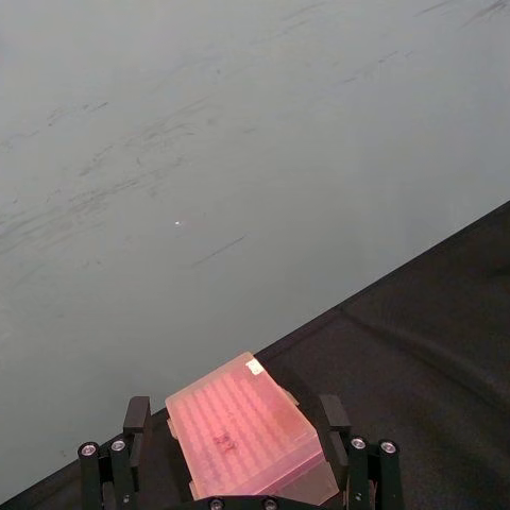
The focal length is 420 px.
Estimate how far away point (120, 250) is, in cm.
70.1
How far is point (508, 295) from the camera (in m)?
0.339
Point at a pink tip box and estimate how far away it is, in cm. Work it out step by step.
Location: (244, 436)
Edge pixels: (187, 463), (305, 418)
Apparent span = √((305 − 187)² + (463 − 418)²) = 126 px
Actual span ≈ 7.4 cm
Distance from the camera = focal length × actual span ÷ apparent span = 420 × 7.4 ÷ 126 = 24.7 cm
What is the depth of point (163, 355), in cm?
76.4
